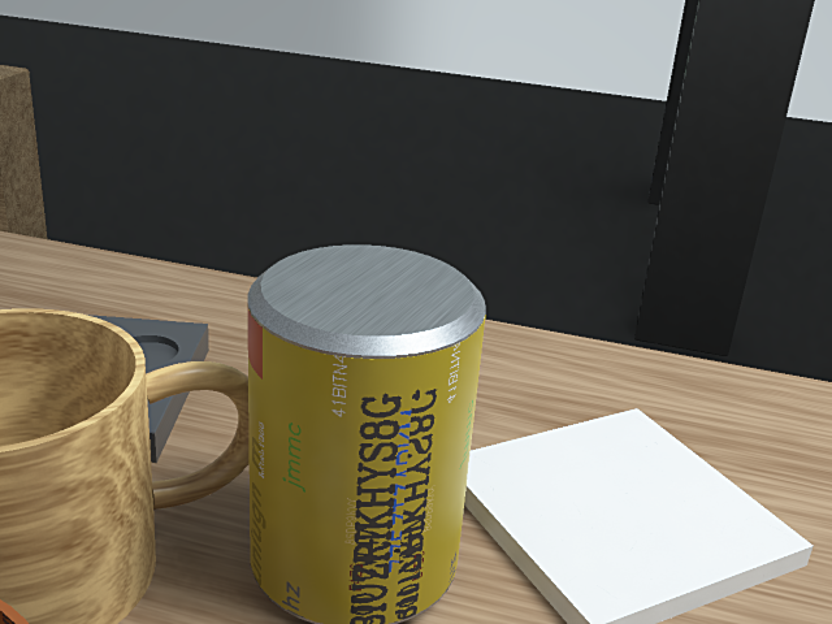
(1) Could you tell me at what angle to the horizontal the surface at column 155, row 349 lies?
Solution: 2 deg
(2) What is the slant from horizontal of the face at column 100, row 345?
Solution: 90 deg
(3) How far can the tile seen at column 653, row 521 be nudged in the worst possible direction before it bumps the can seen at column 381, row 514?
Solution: 0.017 meters
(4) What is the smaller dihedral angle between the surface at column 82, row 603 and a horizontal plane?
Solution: 89 deg
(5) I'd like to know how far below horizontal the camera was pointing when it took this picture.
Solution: 26 deg
